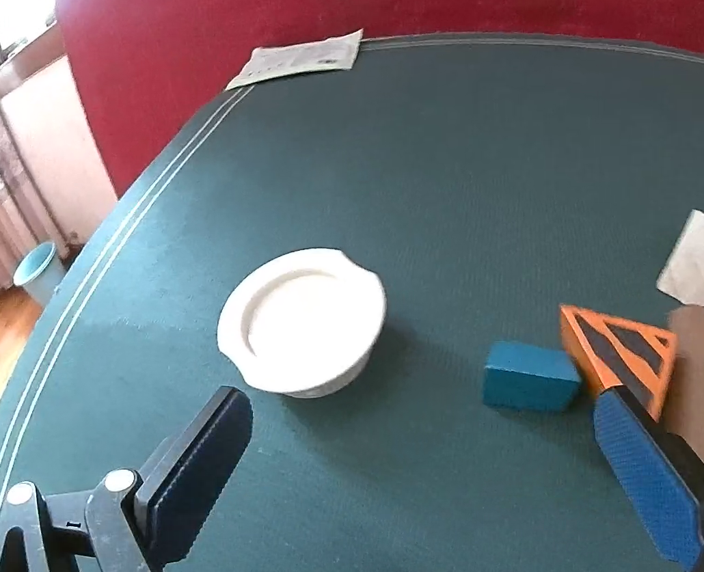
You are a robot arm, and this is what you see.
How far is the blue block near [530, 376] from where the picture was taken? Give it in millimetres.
117 mm.

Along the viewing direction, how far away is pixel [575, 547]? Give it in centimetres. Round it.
10 cm.

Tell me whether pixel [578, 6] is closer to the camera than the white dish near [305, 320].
No.

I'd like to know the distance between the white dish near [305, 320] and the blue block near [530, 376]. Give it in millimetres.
82 mm.

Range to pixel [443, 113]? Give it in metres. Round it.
0.28 m.

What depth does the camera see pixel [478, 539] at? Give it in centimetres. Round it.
11 cm.

